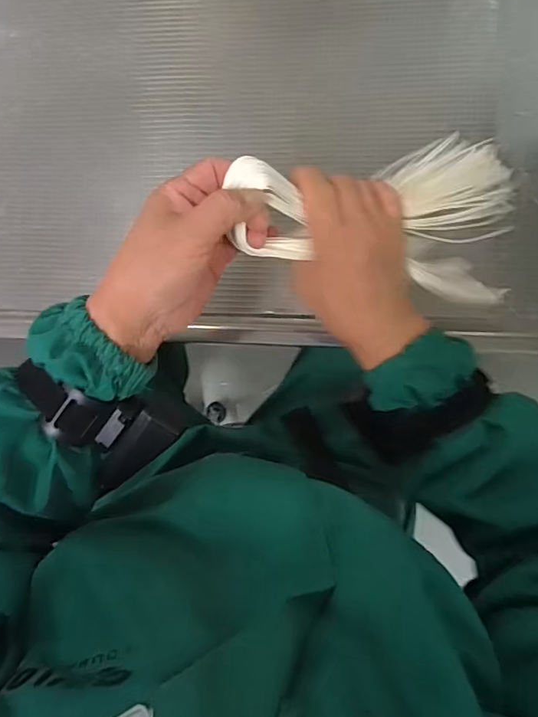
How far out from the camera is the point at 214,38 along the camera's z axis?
571mm

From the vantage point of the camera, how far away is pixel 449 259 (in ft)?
1.611

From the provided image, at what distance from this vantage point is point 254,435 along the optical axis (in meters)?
0.565

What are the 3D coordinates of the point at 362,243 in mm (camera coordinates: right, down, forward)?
(64, -85, 365)

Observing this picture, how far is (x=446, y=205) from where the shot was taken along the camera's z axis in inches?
15.53

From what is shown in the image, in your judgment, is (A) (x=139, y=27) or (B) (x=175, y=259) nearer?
(B) (x=175, y=259)

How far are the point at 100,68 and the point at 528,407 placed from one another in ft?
1.874

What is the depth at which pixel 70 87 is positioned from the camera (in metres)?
0.566

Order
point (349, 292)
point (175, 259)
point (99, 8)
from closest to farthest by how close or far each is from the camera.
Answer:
point (175, 259) < point (349, 292) < point (99, 8)

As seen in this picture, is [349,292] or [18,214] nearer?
[349,292]

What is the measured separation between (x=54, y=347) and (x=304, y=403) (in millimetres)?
324

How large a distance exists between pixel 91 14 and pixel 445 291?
52.1 cm

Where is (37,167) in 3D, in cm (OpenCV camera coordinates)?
(-28.1, -23.3, 57.1)

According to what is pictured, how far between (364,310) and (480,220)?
11.4cm

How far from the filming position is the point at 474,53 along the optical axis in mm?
533

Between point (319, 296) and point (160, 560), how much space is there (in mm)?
214

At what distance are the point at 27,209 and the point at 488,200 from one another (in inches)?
19.40

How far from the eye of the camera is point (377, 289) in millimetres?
380

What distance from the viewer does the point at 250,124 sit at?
0.571 meters

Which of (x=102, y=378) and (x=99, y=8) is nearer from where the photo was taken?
(x=102, y=378)

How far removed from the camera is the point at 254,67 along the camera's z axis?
0.570 meters

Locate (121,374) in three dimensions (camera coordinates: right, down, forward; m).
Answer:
(-0.096, 0.007, 0.320)

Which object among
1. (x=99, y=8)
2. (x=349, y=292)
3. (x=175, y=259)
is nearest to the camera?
(x=175, y=259)
